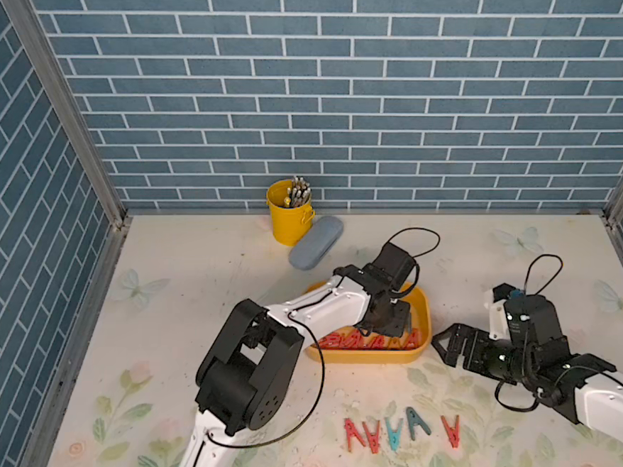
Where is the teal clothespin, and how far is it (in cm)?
(414, 420), 90.6 cm
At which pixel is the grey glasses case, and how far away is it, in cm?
(313, 246), 112.2 cm
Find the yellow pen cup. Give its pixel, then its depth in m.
(292, 213), 1.104 m
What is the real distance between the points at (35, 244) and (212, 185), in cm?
39.1
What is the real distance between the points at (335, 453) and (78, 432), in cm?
44.7
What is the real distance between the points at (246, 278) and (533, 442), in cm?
63.7
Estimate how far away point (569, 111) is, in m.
1.065
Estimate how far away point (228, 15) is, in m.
0.908
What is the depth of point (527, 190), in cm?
123.3
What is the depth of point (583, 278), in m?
1.122
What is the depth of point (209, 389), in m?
0.608
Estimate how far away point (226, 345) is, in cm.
60.8
